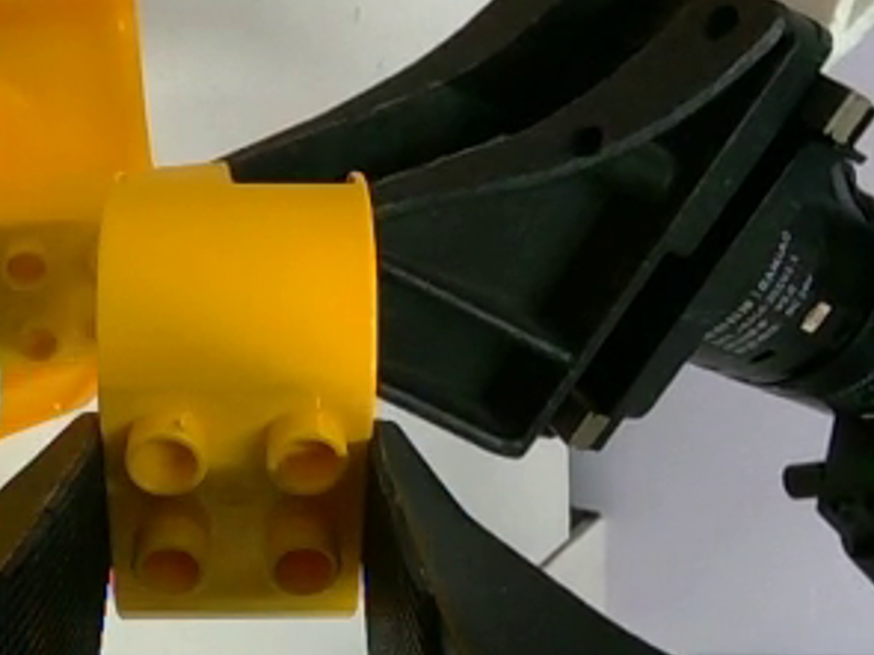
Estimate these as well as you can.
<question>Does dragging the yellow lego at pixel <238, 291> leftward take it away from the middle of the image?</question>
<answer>yes</answer>
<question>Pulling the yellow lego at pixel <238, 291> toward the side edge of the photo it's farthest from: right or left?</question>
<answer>right</answer>
